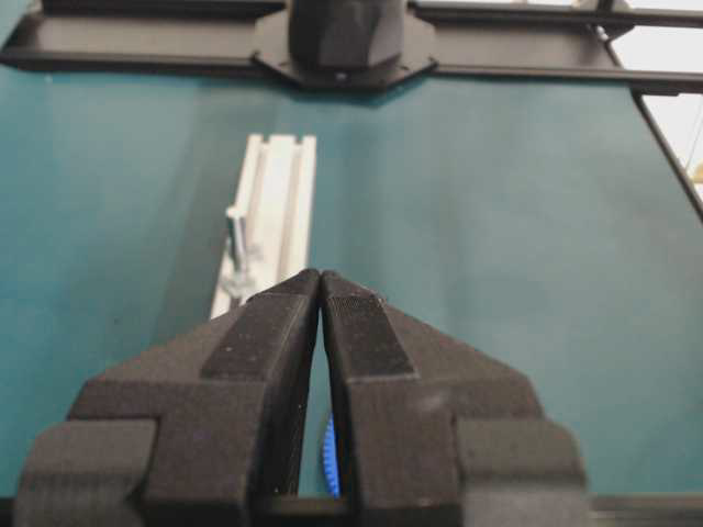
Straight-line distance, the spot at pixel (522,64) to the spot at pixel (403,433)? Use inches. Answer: around 29.4 inches
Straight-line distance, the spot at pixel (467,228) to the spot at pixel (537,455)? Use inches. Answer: around 20.6 inches
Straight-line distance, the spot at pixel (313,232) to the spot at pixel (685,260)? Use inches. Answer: around 12.1 inches
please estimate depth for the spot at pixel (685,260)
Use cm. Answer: around 57.1 centimeters
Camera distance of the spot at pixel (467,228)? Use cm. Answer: around 59.3 centimeters
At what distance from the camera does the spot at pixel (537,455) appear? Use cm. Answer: around 7.9 centimeters
